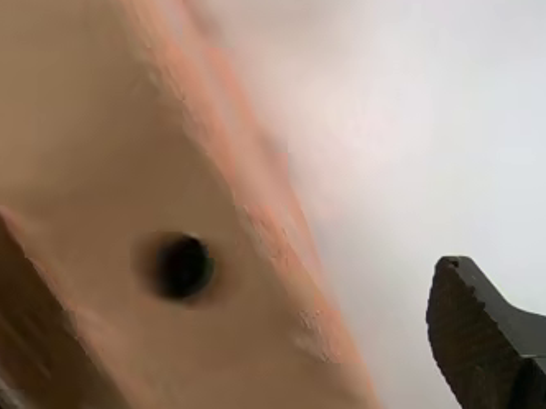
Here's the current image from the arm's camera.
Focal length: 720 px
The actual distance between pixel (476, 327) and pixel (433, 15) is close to 241 millimetres.
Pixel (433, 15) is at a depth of 356 millimetres.
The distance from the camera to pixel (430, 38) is 361 millimetres.
